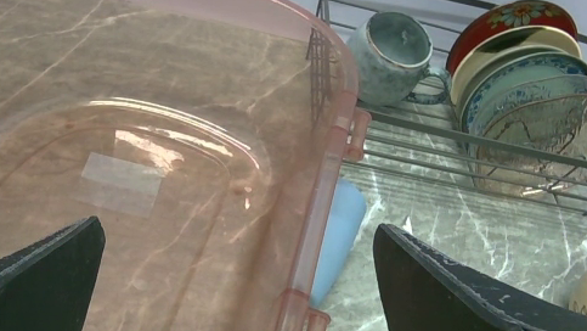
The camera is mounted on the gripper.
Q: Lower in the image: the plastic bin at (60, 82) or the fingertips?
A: The fingertips are lower in the image.
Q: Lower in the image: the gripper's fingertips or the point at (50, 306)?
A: The point at (50, 306) is lower in the image.
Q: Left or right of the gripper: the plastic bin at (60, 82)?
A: Pretty sure it's left.
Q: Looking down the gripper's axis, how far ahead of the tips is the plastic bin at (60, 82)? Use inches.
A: 12.7 inches more.
